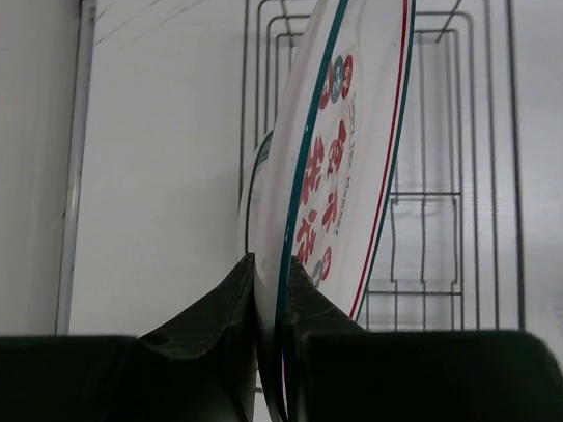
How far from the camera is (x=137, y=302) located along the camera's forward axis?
0.487m

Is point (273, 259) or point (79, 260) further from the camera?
point (79, 260)

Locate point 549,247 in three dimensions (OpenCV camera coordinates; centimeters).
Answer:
(30.0, 4.1, 44.7)

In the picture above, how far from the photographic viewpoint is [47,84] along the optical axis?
0.519 m

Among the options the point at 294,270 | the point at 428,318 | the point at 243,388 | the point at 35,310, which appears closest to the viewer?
the point at 243,388

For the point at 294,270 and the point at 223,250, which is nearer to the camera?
the point at 294,270

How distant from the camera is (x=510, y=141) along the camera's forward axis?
46.4 centimetres

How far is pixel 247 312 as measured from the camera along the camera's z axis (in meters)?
0.095

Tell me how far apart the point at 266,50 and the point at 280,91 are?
5.7 centimetres

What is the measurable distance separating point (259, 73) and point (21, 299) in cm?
39.3

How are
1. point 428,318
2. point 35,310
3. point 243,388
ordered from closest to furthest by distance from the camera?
point 243,388
point 428,318
point 35,310

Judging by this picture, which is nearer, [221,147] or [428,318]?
[428,318]

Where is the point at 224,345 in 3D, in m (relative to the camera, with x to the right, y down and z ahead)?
(-0.010, 0.023, 0.070)

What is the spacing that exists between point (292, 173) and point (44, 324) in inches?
20.35

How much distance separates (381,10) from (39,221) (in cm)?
48.4

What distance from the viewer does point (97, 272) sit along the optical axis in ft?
1.627

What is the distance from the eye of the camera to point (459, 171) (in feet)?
1.528

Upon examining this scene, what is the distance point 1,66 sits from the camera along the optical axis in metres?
0.443

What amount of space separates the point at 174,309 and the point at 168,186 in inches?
5.87

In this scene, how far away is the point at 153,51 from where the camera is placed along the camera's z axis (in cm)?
52.1

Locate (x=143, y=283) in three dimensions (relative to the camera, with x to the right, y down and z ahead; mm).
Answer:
(-166, 88, 488)

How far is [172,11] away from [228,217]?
0.910ft

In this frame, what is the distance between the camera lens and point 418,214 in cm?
46.4
